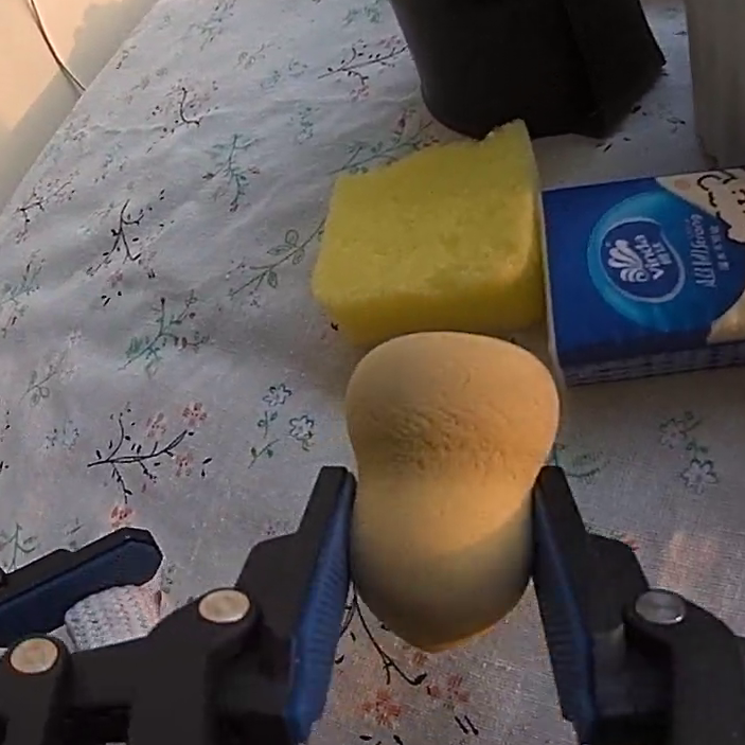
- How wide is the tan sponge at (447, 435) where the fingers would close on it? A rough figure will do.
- 31 millimeters
